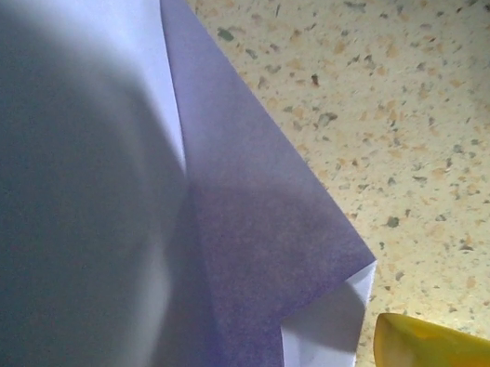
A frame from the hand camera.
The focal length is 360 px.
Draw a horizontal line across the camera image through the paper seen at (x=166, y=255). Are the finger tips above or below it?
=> below
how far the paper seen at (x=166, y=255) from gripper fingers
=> 3.6 centimetres
